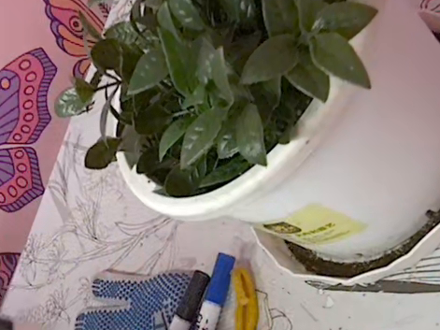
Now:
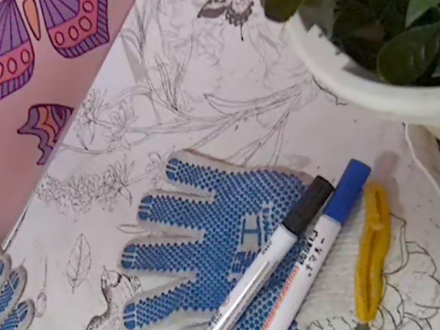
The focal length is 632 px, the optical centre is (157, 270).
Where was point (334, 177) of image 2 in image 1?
[209, 269]
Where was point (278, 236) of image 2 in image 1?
[175, 324]
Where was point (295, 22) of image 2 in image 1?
[120, 165]
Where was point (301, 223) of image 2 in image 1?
[191, 311]
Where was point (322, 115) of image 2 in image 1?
[200, 223]
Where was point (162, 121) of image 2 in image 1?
[86, 251]
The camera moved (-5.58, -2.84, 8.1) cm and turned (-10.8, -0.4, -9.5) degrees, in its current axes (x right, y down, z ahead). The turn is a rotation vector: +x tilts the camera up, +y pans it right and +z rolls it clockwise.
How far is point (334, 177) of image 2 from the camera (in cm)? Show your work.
Match in image 1: (209, 269)
Lens distortion: small, but non-square pixels can throw off triangulation
Depth ≈ 39.0 cm
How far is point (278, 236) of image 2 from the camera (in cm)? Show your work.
Match in image 1: (175, 324)
Lens distortion: small
With the camera's turn undone = (175, 324) rotated by (10.8, 0.4, 9.5) degrees = (180, 208)
Disparity in x = 180 - 278 = -98 px
Pixels from centre = 180 - 157 = 23 px
Depth = (focal length * move right - pixels from centre * move ahead) / disparity = (632 * (-5.58) - 23 * 8.1) / (-98) = (-3526.56 - 186.3) / (-98) = -3712.86 / (-98) = 37.9 cm
